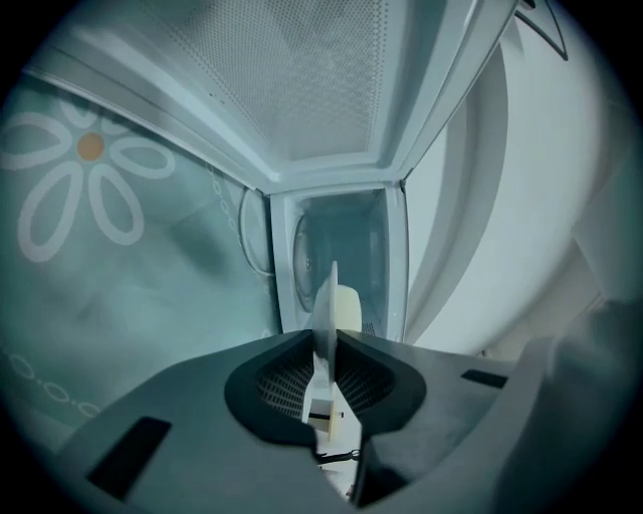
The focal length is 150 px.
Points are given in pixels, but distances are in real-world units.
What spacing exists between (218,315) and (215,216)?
126mm

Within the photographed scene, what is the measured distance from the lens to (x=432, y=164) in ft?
1.48

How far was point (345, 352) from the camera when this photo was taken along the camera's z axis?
7.9cm

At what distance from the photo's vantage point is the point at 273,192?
0.25 meters

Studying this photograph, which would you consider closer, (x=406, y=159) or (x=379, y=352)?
(x=379, y=352)

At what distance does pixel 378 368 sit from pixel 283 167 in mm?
235

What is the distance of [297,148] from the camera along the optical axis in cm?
15.5

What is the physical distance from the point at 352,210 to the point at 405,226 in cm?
25.7

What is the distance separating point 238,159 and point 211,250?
0.11 metres

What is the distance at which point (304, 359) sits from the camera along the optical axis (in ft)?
0.29

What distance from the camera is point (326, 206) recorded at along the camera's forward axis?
1.462ft

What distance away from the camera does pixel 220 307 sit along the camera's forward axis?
6.62 inches

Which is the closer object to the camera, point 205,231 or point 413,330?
point 205,231

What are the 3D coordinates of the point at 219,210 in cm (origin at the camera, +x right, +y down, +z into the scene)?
(-13.3, -6.2, 17.4)

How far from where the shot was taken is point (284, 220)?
0.891 ft

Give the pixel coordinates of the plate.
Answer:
(327, 302)

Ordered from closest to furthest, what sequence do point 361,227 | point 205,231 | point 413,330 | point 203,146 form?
point 203,146 → point 205,231 → point 361,227 → point 413,330

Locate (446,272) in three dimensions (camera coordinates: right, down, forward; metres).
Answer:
(0.725, 0.089, 0.726)
